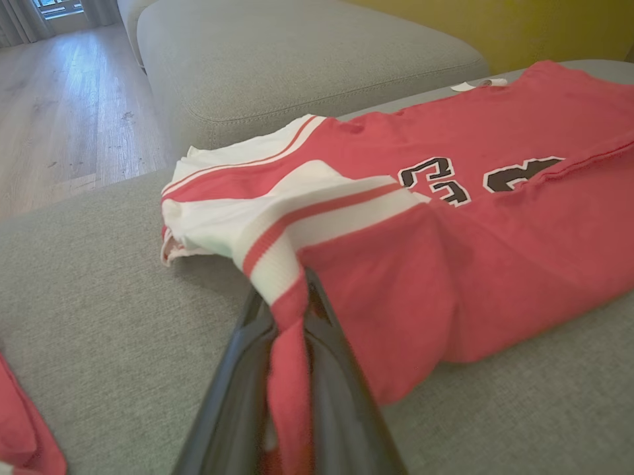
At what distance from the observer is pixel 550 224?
19.5cm

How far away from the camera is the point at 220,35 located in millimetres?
639

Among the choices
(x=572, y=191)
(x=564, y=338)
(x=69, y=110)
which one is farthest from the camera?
(x=69, y=110)

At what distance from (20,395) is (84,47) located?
9.173 ft

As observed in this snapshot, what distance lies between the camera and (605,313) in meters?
0.163

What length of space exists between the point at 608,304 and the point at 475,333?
0.080 metres

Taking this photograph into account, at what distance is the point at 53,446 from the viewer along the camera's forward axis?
0.115 metres

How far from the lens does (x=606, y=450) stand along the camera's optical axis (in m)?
0.123

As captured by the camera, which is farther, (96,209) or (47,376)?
(96,209)

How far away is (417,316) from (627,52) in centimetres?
89.9

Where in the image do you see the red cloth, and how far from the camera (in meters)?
[524, 250], 0.178 meters

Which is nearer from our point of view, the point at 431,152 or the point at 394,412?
the point at 394,412

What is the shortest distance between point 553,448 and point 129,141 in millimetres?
1311

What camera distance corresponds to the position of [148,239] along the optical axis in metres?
0.207

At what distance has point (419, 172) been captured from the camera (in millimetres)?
239

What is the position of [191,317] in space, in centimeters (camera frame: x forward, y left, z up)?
(16.1, 6.5, -4.2)

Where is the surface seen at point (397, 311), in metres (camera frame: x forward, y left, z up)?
(0.121, -0.029, -0.027)

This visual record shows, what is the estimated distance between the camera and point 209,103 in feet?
1.540
